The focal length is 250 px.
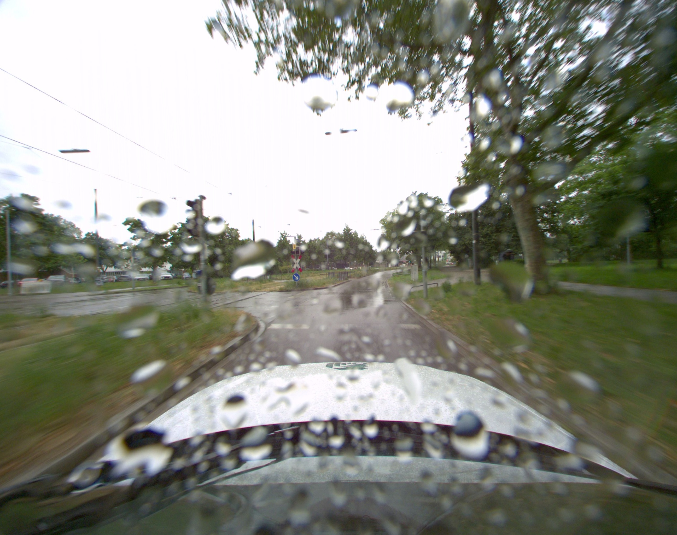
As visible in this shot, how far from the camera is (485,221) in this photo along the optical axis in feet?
105

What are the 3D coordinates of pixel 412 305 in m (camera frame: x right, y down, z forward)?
(2.57, 1.43, 9.35)

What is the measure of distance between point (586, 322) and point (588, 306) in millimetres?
1452

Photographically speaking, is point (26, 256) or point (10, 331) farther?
point (26, 256)

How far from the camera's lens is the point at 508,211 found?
120 ft

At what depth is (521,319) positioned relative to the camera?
556 cm

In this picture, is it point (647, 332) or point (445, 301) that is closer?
point (647, 332)

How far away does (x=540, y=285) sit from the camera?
796 centimetres

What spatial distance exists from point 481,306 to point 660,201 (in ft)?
50.3

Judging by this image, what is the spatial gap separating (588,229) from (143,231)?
40914 millimetres

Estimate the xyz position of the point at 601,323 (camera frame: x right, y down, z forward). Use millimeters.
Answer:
(4791, 1055, 4704)

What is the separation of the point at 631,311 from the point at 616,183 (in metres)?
14.8

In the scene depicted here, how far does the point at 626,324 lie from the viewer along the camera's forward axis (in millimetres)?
4496

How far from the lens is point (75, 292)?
75.0 feet

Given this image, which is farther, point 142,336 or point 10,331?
point 10,331

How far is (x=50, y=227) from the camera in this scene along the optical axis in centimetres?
2445

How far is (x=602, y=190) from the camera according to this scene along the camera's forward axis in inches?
589

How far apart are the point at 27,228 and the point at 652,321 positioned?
41435 millimetres

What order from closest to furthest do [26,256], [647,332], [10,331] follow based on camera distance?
[647,332]
[10,331]
[26,256]

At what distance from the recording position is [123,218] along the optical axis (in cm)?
2865

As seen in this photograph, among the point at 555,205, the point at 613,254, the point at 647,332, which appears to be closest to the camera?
the point at 647,332

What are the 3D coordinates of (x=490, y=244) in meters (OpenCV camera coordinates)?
(17.88, -2.55, 30.67)

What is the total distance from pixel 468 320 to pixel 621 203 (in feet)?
49.0
